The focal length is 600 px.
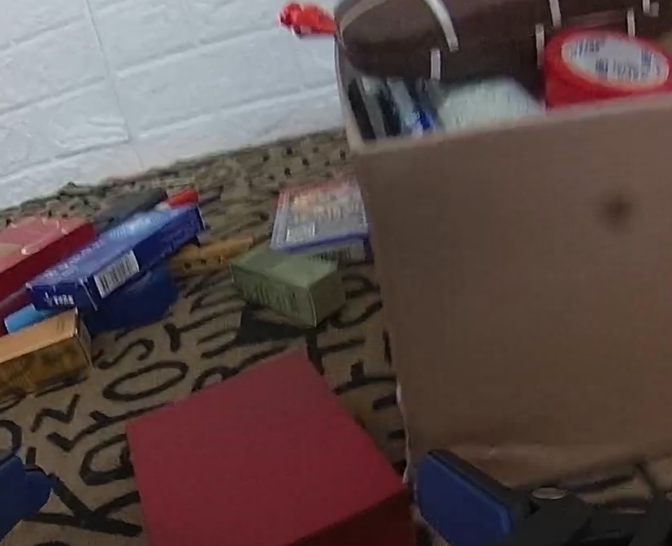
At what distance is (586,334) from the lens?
5.83 inches

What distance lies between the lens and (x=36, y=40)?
58.0 cm

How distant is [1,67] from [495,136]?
0.651 m

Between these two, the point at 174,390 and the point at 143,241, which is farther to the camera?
the point at 143,241

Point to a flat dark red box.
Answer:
[264, 478]

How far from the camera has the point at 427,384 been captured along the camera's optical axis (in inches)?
6.18

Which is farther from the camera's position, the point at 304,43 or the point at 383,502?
the point at 304,43

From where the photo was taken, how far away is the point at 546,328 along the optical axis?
147 millimetres

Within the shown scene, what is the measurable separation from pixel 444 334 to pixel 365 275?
0.529 feet

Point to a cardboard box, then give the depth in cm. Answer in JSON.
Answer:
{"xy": [614, 266], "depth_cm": 13.9}

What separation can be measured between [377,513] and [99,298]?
20.4 centimetres

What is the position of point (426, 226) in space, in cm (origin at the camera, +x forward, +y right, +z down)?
(13.5, 2.0, -1.0)

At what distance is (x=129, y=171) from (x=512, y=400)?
589 millimetres

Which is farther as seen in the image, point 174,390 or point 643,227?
point 174,390

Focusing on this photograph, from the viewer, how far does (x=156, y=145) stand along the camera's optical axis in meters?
0.643

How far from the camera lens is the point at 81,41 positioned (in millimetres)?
585

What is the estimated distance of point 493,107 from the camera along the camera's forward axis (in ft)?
0.590

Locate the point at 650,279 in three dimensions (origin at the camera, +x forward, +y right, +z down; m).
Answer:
(0.140, 0.081, 0.000)

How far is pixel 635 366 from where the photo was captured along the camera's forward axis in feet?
0.501
